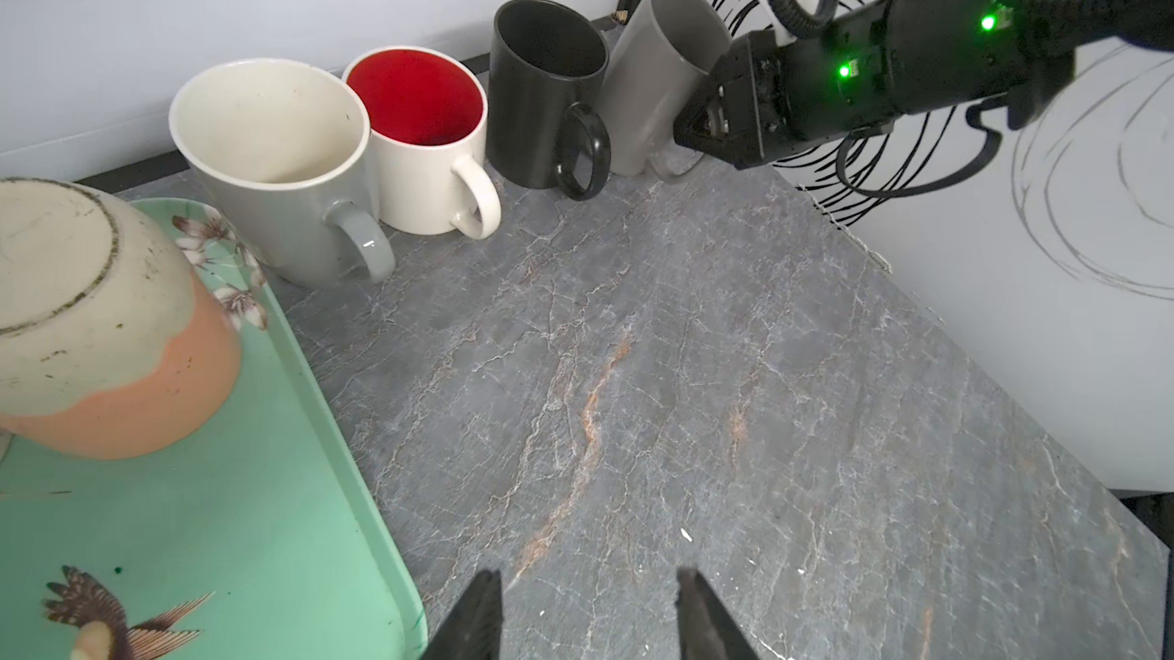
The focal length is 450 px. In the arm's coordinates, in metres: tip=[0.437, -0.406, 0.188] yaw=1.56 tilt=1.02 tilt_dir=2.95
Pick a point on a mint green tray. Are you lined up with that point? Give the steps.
Mint green tray: pixel (240, 518)
Going straight down, the gripper lands at: (500, 601)
Gap right in the image ≈ -0.130 m
Gap up in the image ≈ 0.034 m
Image right, in the arm's axes = (cos(yaw), sin(yaw)) = (cos(1.56), sin(1.56)) = (0.011, 1.000)
Image up, in the arm's axes = (-sin(yaw), cos(yaw)) = (-1.000, 0.011)
Move = gap right × image right + gap up × image up = -0.130 × (0.011, 1.000) + 0.034 × (-1.000, 0.011) = (-0.035, -0.130) m
New position = tip + move = (0.437, -0.406) + (-0.035, -0.130) = (0.402, -0.536) m
Distance to move = √((-0.035)² + (-0.130)²) = 0.135 m
Lined up (within 0.02 m)? 0.135 ≥ 0.02, so no
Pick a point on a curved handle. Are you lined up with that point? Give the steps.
Curved handle: pixel (345, 214)
Going straight down, the gripper lands at: (500, 601)
Gap right in the image ≈ -0.097 m
Gap up in the image ≈ 0.150 m
Image right, in the arm's axes = (cos(yaw), sin(yaw)) = (cos(1.56), sin(1.56)) = (0.011, 1.000)
Image up, in the arm's axes = (-sin(yaw), cos(yaw)) = (-1.000, 0.011)
Move = gap right × image right + gap up × image up = -0.097 × (0.011, 1.000) + 0.150 × (-1.000, 0.011) = (-0.151, -0.095) m
New position = tip + move = (0.437, -0.406) + (-0.151, -0.095) = (0.286, -0.501) m
Distance to move = √((-0.151)² + (-0.095)²) = 0.178 m
Lined up (within 0.02 m)? 0.178 ≥ 0.02, so no
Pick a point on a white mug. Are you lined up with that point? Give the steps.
White mug: pixel (421, 93)
Going straight down, the gripper lands at: (500, 601)
Gap right in the image ≈ -0.086 m
Gap up in the image ≈ 0.282 m
Image right, in the arm's axes = (cos(yaw), sin(yaw)) = (cos(1.56), sin(1.56)) = (0.011, 1.000)
Image up, in the arm's axes = (-sin(yaw), cos(yaw)) = (-1.000, 0.011)
Move = gap right × image right + gap up × image up = -0.086 × (0.011, 1.000) + 0.282 × (-1.000, 0.011) = (-0.283, -0.083) m
New position = tip + move = (0.437, -0.406) + (-0.283, -0.083) = (0.154, -0.489) m
Distance to move = √((-0.283)² + (-0.083)²) = 0.295 m
Lined up (within 0.02 m)? 0.295 ≥ 0.02, so no
